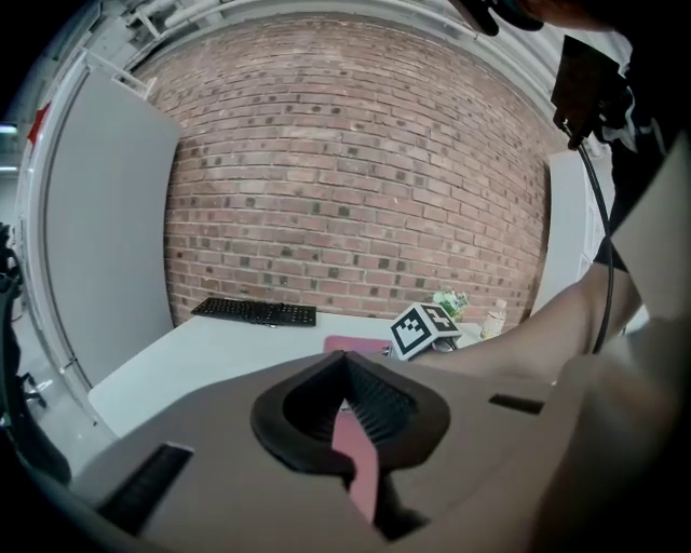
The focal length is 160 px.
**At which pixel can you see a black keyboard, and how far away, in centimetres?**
(256, 312), 51.1 centimetres

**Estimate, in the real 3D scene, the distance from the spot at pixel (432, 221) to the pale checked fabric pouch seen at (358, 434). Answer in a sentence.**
I can't see the pale checked fabric pouch here.

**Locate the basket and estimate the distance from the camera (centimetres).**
I don't see the basket anywhere in the frame.

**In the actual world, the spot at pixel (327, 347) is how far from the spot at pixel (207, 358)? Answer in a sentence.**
The direct distance between the spot at pixel (327, 347) and the spot at pixel (207, 358) works out to 31.2 centimetres.

